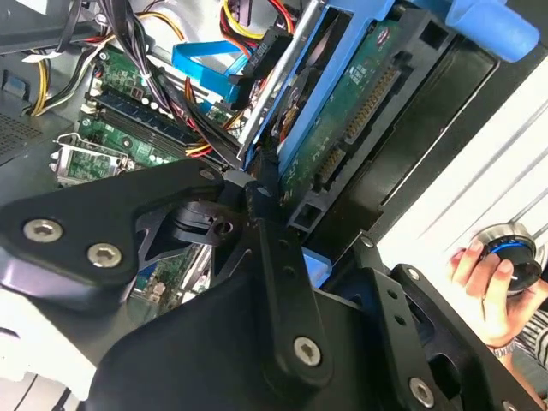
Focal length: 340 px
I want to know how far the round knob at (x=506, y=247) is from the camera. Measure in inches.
About 15.2 in
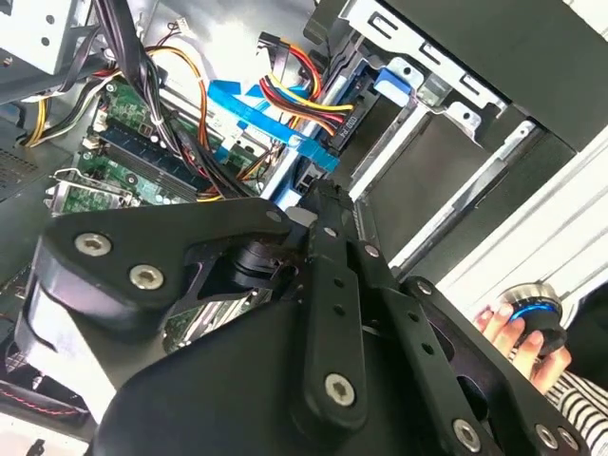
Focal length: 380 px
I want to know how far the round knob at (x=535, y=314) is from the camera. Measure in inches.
About 15.8 in
